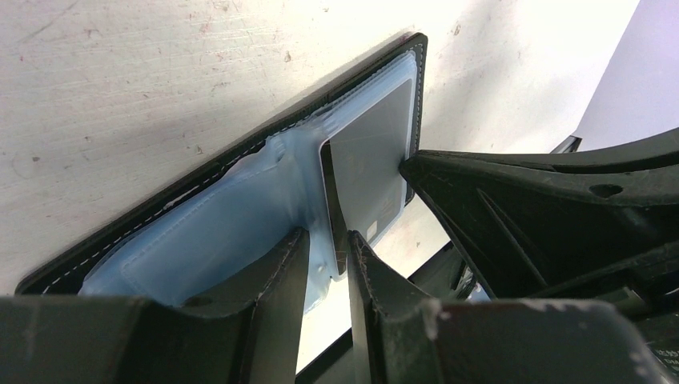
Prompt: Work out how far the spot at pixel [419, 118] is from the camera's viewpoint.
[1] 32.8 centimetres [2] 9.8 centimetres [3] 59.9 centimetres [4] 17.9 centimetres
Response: [4] 17.9 centimetres

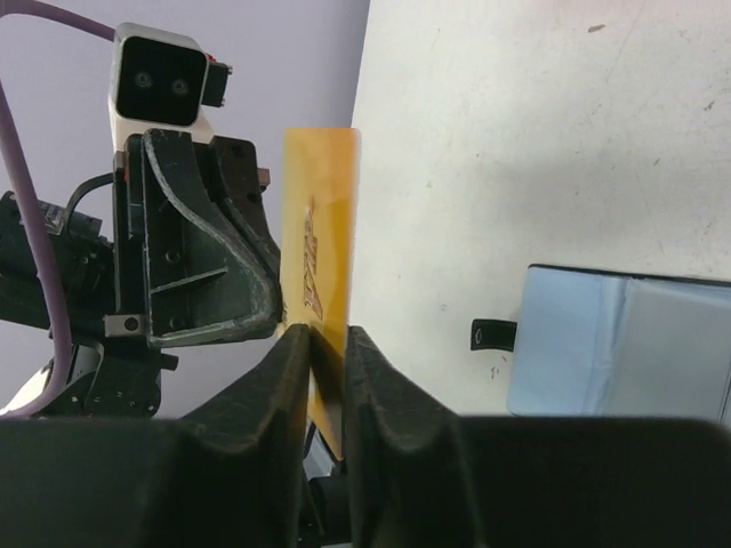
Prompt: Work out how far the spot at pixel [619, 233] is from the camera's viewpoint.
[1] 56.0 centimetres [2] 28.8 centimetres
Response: [2] 28.8 centimetres

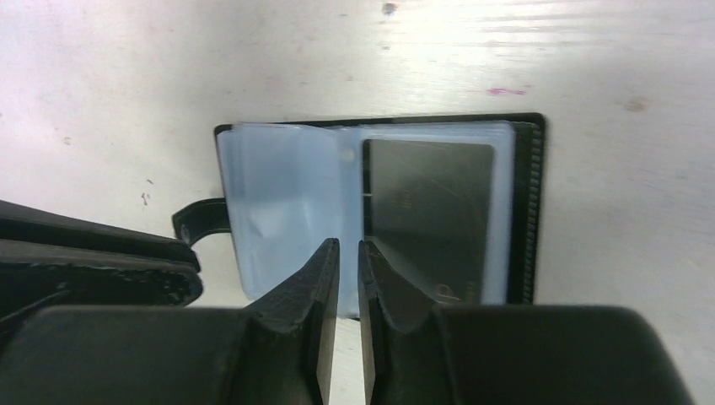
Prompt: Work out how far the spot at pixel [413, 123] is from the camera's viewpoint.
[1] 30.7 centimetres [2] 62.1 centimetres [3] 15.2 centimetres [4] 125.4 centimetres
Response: [3] 15.2 centimetres

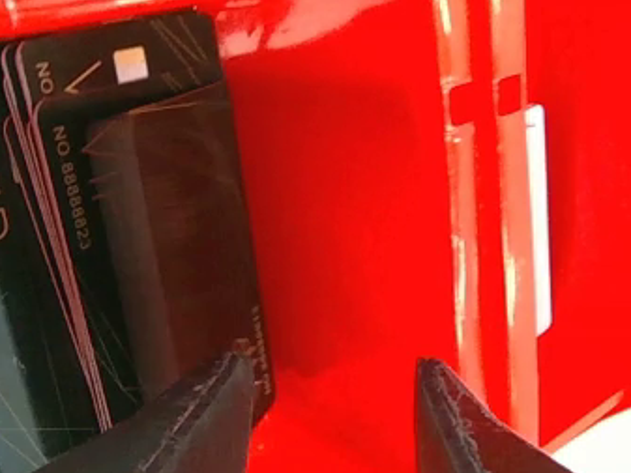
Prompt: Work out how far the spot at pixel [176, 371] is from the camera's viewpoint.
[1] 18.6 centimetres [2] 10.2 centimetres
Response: [1] 18.6 centimetres

